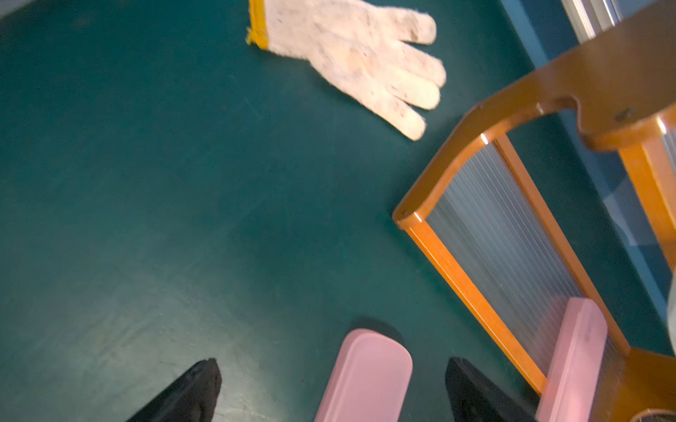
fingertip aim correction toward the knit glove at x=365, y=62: Right by 31 millimeters, up by 120 millimeters
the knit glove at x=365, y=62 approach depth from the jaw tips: 210 millimeters
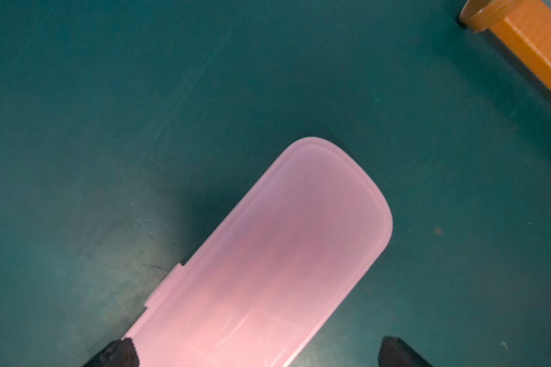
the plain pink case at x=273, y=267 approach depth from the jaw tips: 48 millimeters
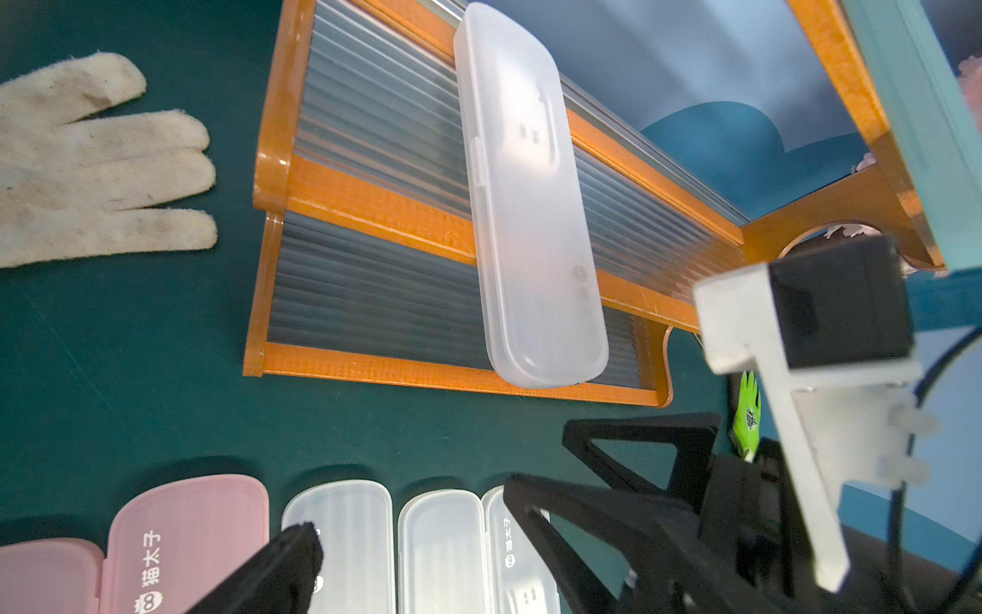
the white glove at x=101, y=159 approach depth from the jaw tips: 181 millimeters
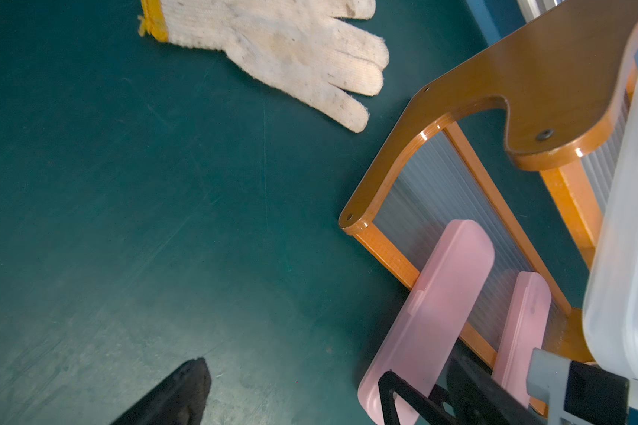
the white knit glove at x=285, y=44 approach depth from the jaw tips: 181 millimeters
